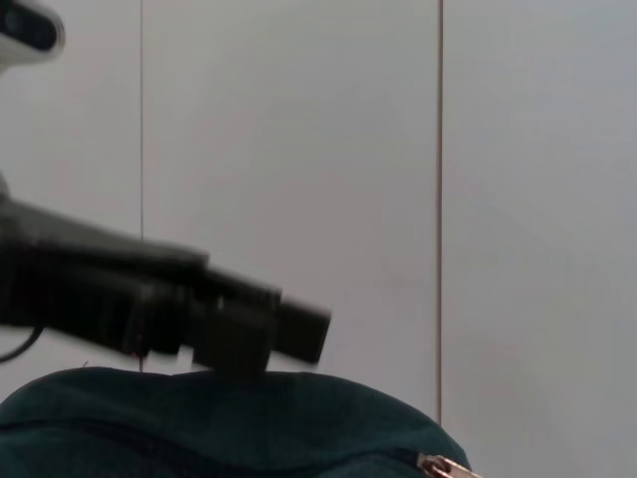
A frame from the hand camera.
Can you tell how much farther the camera is from pixel (79, 120) than from pixel (410, 274)? (in inches) Roughly is fine.

11

Looking at this photo, would you say pixel (375, 127) is nearer to the camera than pixel (165, 90)? Answer yes or no.

yes

Checking: how far is pixel (508, 460) from my camera right now? (in inches) Roughly is fine.

18

For this image, determine the depth of pixel (488, 58). (in inches) Roughly is fine.

18

